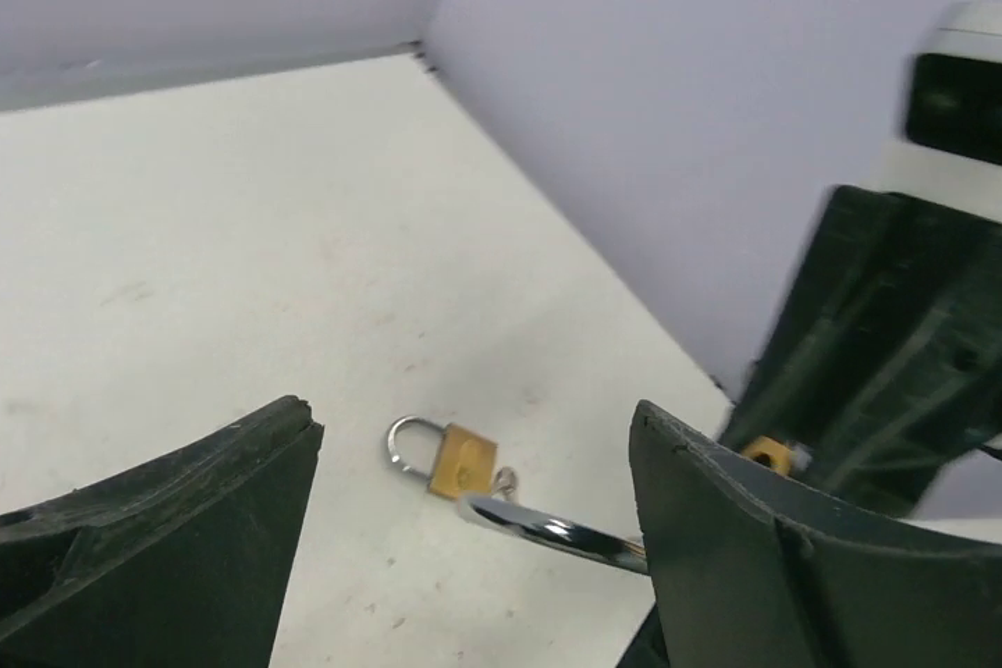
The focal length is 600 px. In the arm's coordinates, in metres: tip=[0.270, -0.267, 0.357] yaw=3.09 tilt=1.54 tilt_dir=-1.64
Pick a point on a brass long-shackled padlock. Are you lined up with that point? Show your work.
Brass long-shackled padlock: pixel (464, 472)
Spot straight below the gripper: (238, 648)
Error right in the image ≈ 0.149 m
Error up in the image ≈ 0.151 m
Image right, in the arm's axes = (cos(yaw), sin(yaw)) = (cos(3.09), sin(3.09)) = (-0.999, 0.052)
Image up, in the arm's axes = (-sin(yaw), cos(yaw)) = (-0.052, -0.999)
Move = error right · image right + error up · image up = 0.149 · (-0.999, 0.052) + 0.151 · (-0.052, -0.999) = (-0.157, -0.143) m
New position = tip + move = (0.270, -0.267) + (-0.157, -0.143) = (0.113, -0.410) m
Length of the move = √((-0.157)² + (-0.143)²) = 0.212 m
Lined up (within 0.02 m)? 0.212 ≥ 0.02, so no
